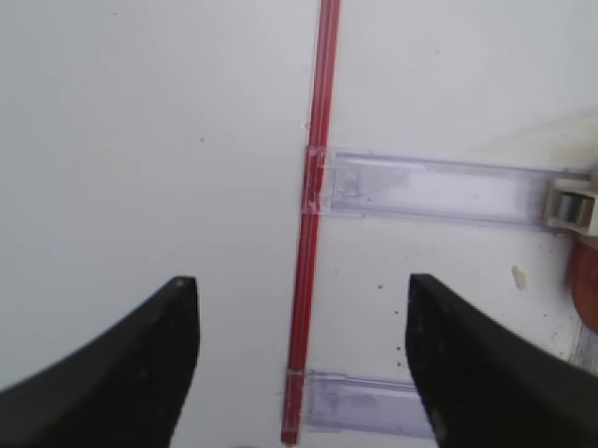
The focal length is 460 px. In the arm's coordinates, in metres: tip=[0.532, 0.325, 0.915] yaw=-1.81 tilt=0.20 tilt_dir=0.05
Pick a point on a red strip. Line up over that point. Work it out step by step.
Red strip: pixel (313, 225)
Going straight down, the gripper lands at: (314, 206)
Offset right in the image ≈ 0.000 m
Offset up in the image ≈ -0.011 m
Image right, in the arm's axes = (cos(yaw), sin(yaw)) = (cos(-1.81), sin(-1.81)) = (-0.237, -0.972)
Image up, in the arm's axes = (-sin(yaw), cos(yaw)) = (0.972, -0.237)
Move = offset right × image right + offset up × image up = 0.000 × (-0.237, -0.972) + (-0.011) × (0.972, -0.237) = (-0.011, 0.003) m
Goal = tip + move = (0.532, 0.325) + (-0.011, 0.003) = (0.521, 0.328) m
Distance to move = √((-0.011)² + 0.003²) = 0.011 m
Already lined up (within 0.02 m)? 0.011 < 0.02, so yes
